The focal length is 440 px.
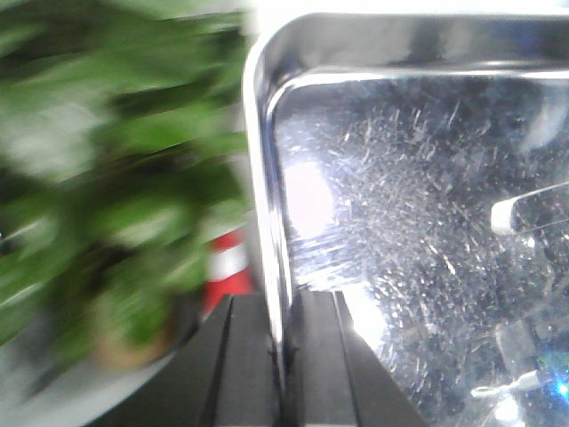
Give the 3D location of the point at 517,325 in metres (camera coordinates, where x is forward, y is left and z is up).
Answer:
(0.158, -0.087, -0.047)

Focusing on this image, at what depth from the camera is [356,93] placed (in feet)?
0.522

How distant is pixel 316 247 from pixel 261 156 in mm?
35

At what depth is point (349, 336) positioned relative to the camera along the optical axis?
88mm

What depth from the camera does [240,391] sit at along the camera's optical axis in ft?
0.242

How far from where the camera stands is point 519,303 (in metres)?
0.159

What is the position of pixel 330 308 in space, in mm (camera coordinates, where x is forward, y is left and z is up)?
(98, -13, -26)

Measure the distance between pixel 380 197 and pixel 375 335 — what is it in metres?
0.047

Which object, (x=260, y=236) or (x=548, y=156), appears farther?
(x=548, y=156)

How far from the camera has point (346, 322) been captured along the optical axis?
0.305 ft

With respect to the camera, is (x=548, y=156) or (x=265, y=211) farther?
(x=548, y=156)

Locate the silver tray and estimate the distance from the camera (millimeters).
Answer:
(427, 222), 156 millimeters

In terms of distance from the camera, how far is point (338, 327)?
9.0 centimetres

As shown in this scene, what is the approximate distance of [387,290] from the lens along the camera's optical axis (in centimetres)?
14.9

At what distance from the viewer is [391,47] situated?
0.151 meters

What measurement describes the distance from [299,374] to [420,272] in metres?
0.087
